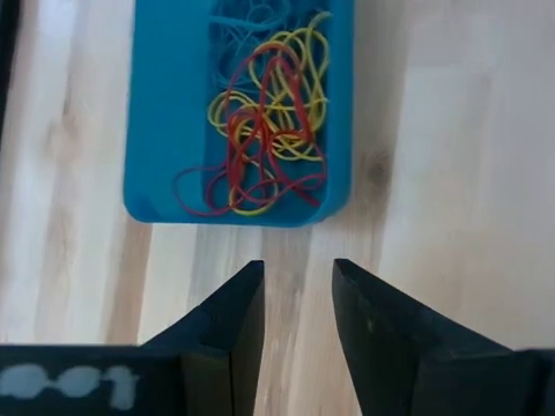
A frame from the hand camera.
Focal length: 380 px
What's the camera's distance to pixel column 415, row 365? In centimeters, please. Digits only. 6.1
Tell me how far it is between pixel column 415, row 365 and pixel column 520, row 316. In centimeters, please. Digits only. 16.6
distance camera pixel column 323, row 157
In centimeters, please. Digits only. 22.7
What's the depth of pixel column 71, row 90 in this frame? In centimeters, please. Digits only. 34.6
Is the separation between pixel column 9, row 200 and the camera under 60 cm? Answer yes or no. yes
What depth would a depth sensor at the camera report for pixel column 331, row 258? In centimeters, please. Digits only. 23.3
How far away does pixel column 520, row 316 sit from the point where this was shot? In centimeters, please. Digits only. 19.0
